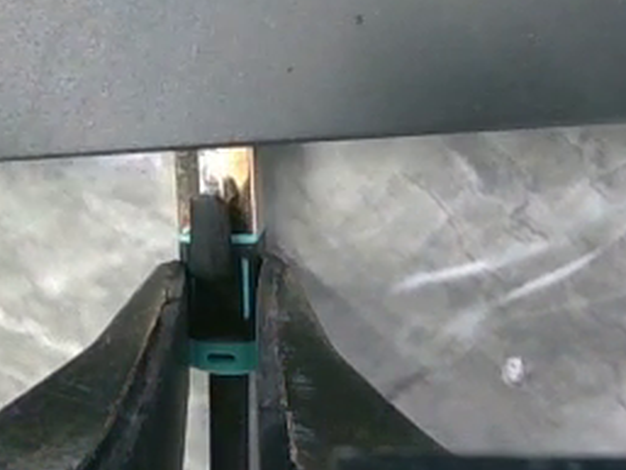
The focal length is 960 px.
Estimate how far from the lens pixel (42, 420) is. Roughly 8.5 centimetres.
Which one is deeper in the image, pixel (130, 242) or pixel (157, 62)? Pixel (130, 242).
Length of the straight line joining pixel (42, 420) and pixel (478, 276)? Roughly 8.4 centimetres.
